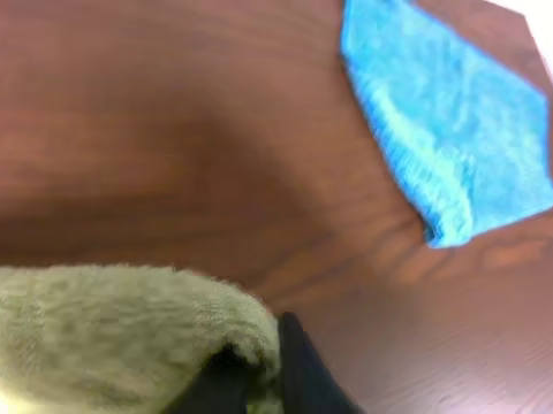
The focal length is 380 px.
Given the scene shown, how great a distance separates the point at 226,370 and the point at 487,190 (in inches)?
14.54

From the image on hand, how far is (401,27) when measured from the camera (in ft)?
1.279

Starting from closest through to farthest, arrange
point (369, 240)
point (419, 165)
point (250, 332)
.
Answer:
point (250, 332)
point (369, 240)
point (419, 165)

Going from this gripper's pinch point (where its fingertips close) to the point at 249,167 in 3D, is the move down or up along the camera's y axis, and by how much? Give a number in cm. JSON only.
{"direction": "up", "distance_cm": 6.2}

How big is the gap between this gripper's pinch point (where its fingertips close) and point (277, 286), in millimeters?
152

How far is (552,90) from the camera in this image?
52.7cm

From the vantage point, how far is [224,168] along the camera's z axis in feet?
0.830

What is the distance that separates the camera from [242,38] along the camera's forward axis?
0.294 metres

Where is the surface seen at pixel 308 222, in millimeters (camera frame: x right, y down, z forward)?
(23, 11, 272)

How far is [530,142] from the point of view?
17.37 inches

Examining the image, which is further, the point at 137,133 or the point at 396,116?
the point at 396,116

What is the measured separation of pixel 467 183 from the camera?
347 mm

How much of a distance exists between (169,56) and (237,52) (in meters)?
0.056

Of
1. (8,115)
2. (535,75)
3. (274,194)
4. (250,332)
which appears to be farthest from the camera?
(535,75)

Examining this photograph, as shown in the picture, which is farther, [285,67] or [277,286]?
[285,67]

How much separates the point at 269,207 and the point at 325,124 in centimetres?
9.5

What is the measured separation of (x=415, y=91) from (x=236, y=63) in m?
0.183

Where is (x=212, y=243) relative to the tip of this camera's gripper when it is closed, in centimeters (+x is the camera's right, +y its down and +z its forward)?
(-3.6, -1.2, 13.9)

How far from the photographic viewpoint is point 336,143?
30.8cm

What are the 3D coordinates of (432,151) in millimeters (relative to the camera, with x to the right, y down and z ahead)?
(139, -50, 338)

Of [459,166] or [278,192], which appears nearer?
[278,192]

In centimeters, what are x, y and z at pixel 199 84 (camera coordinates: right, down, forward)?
(-5.5, -8.7, 26.3)

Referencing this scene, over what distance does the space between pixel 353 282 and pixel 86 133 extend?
20.4 centimetres

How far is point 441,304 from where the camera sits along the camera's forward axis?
31.1 cm

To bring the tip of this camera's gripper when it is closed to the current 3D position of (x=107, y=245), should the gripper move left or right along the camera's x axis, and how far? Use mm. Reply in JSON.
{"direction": "left", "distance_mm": 90}

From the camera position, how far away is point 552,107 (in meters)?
0.510

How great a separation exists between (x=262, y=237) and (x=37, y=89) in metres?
0.162
